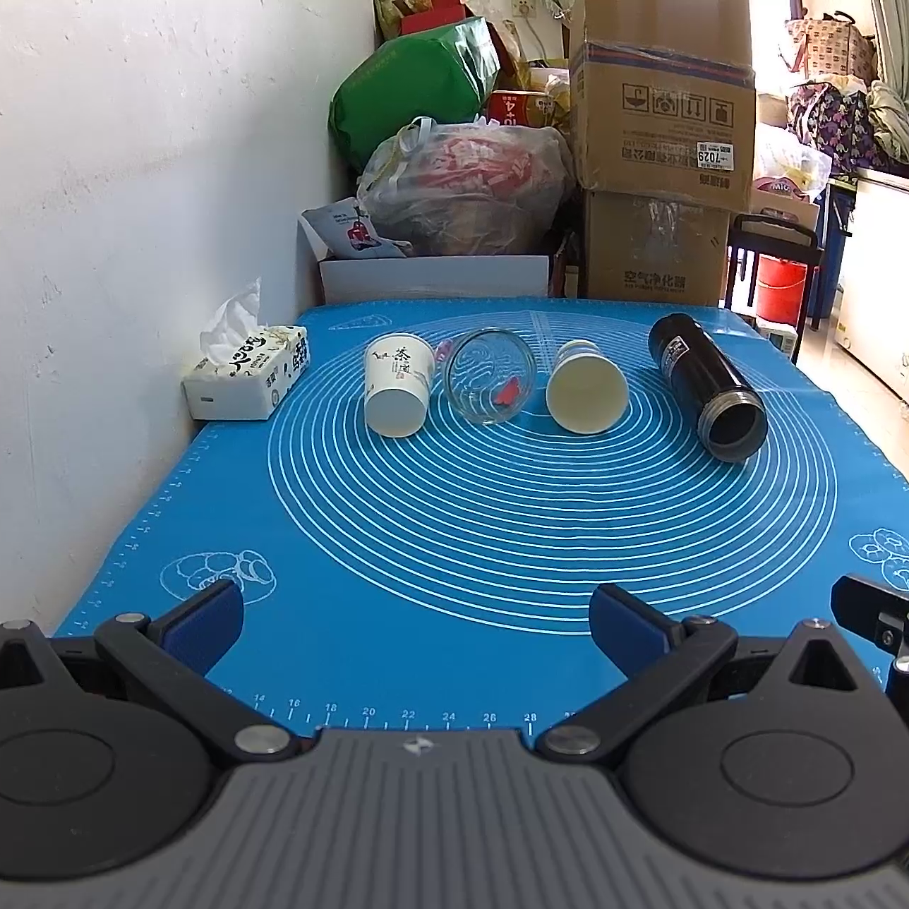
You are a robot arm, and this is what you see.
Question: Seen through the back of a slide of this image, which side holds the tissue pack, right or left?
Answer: right

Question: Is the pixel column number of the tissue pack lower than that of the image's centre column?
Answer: yes

